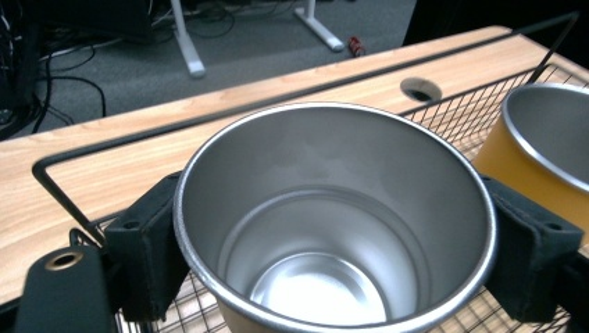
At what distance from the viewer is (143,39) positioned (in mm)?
1314

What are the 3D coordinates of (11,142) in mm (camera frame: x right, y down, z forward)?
(-252, -22, 267)

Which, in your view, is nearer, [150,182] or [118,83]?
[150,182]

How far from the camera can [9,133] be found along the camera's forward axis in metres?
1.078

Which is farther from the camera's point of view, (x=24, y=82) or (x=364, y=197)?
(x=24, y=82)

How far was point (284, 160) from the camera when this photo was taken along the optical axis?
0.345 ft

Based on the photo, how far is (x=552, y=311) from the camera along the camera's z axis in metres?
0.068

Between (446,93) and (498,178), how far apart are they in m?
0.230

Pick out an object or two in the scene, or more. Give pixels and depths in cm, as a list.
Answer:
- bare steel cup (332, 229): 12.9 cm

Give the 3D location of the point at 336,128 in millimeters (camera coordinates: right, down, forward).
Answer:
(14, -13, 99)

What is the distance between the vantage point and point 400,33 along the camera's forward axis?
1774 millimetres

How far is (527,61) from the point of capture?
0.415m

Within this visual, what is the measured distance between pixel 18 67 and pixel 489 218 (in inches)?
64.71

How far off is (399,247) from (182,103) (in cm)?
27.3

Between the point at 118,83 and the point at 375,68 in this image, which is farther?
the point at 118,83

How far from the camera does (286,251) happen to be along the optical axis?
13.1 cm

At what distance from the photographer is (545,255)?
0.063 metres

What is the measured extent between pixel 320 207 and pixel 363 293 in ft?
0.129
